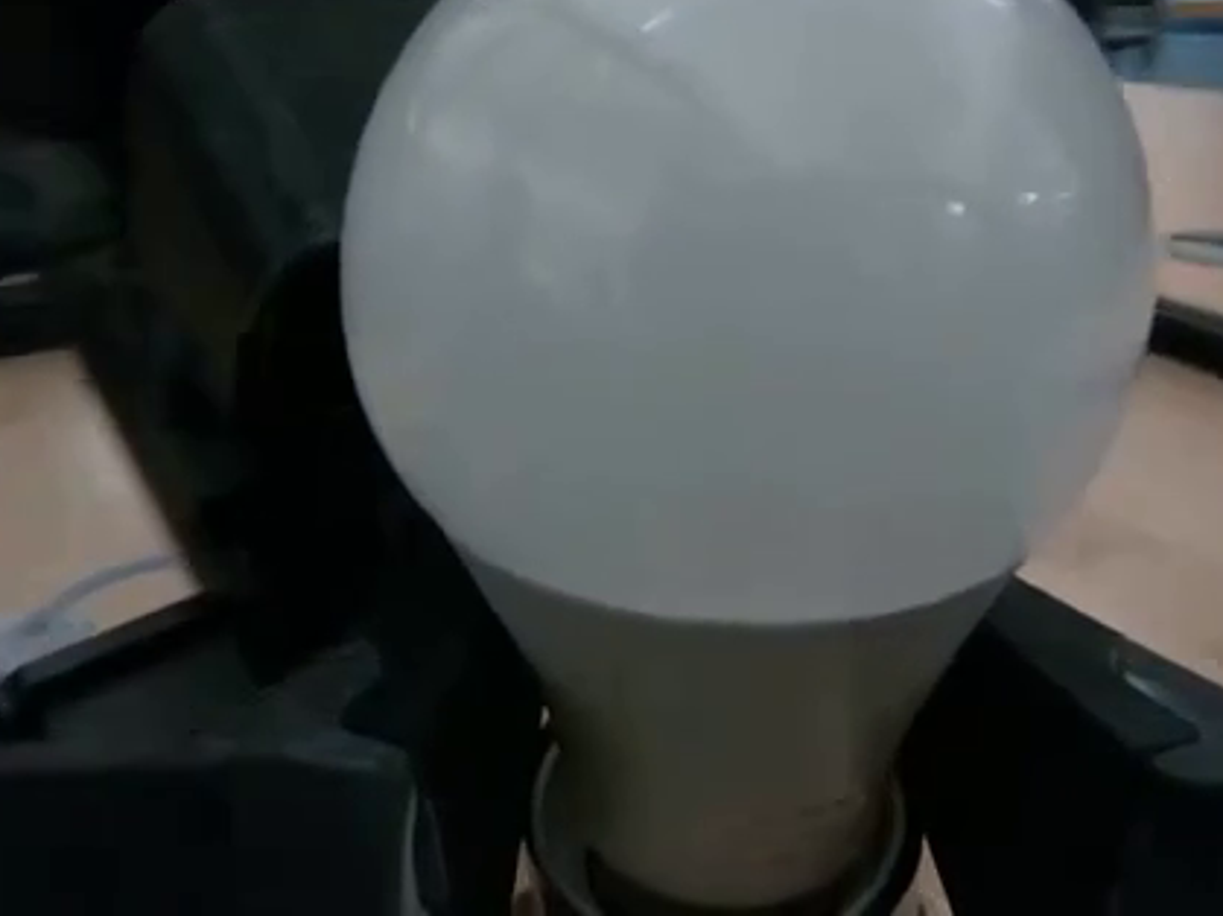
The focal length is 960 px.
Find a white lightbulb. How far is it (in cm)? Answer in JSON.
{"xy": [742, 275], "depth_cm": 5.8}
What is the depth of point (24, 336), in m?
0.48
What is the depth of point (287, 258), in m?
0.09
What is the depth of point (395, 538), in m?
0.13
